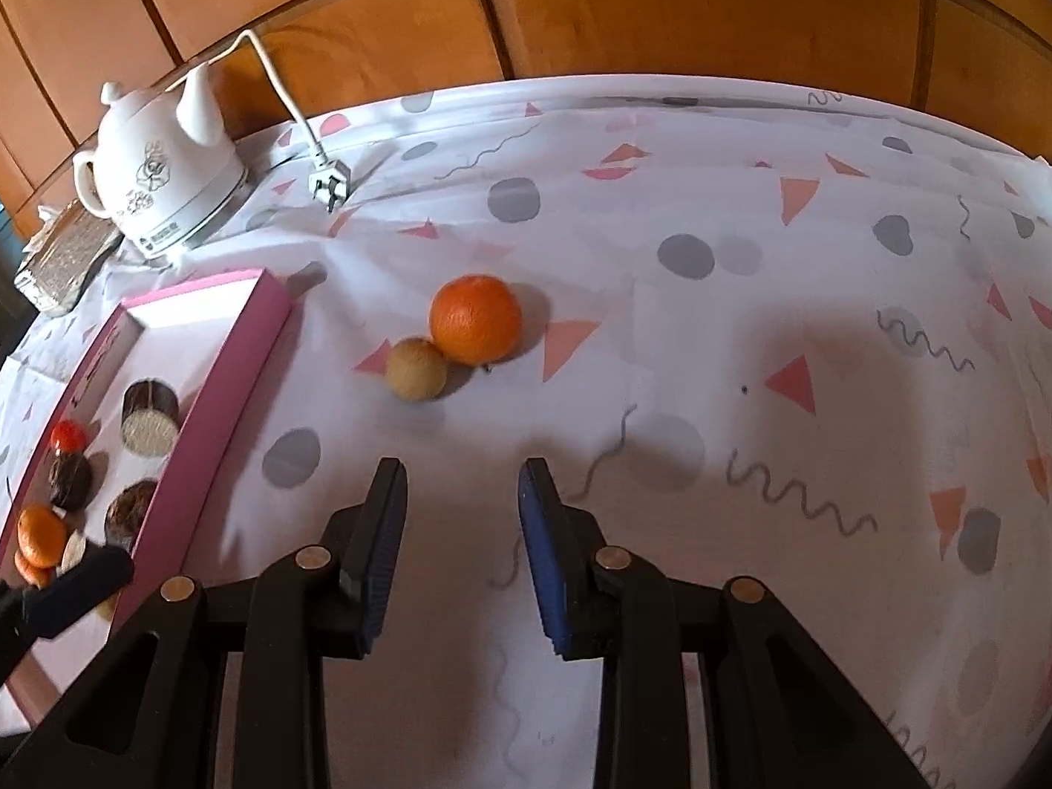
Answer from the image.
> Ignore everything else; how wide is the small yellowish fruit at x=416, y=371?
2.6 cm.
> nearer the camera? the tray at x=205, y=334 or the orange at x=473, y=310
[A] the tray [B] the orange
B
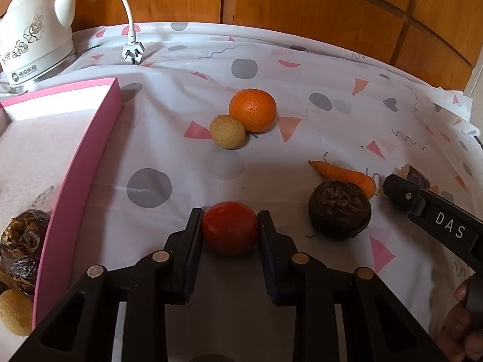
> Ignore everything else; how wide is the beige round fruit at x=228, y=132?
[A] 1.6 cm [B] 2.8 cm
B
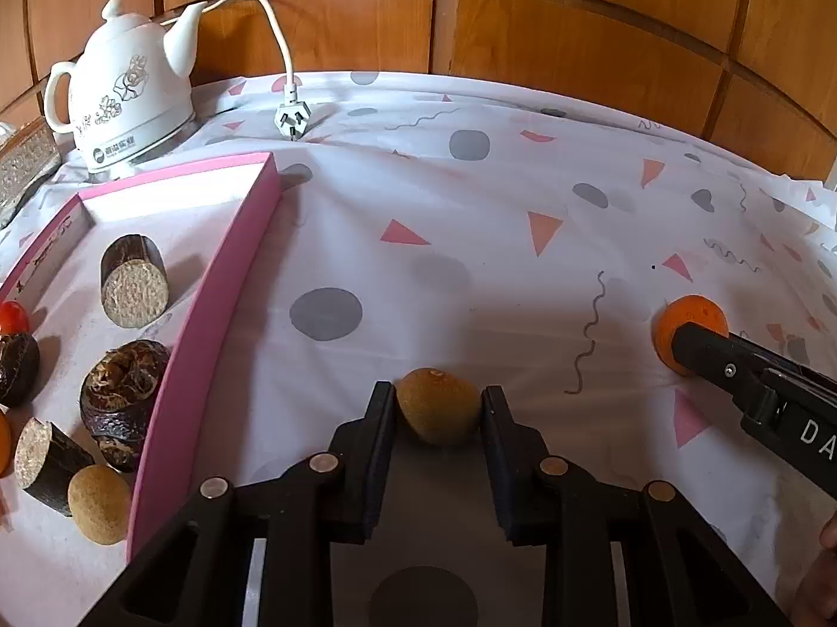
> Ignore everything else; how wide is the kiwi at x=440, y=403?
2.5 cm.
